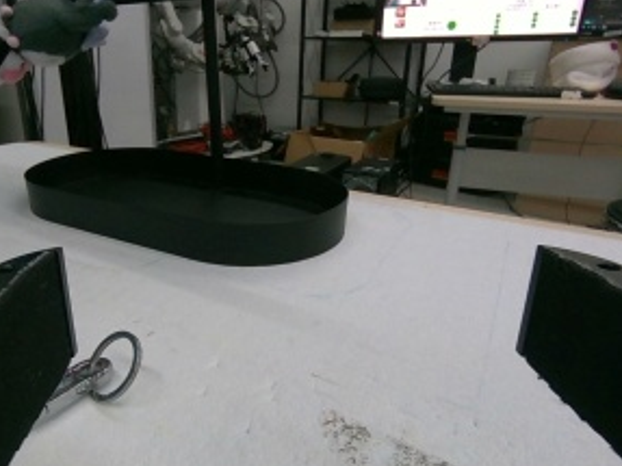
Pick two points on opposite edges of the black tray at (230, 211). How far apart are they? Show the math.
Actual size ≈ 25.3 cm
Opposite edges: (29, 186), (343, 226)
Size in pixels = √((343 − 29)² + (226 − 186)²) = 317 px
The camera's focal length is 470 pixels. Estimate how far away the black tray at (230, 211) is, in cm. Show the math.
Depth = focal length × actual size ÷ size in pixels = 470 × 25.3 ÷ 317 = 37.5 cm
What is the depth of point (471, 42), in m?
1.521
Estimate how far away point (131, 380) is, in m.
0.192
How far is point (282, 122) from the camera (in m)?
3.499
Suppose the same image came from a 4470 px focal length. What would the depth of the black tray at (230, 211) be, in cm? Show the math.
Depth = focal length × actual size ÷ size in pixels = 4470 × 25.3 ÷ 317 = 356.8 cm
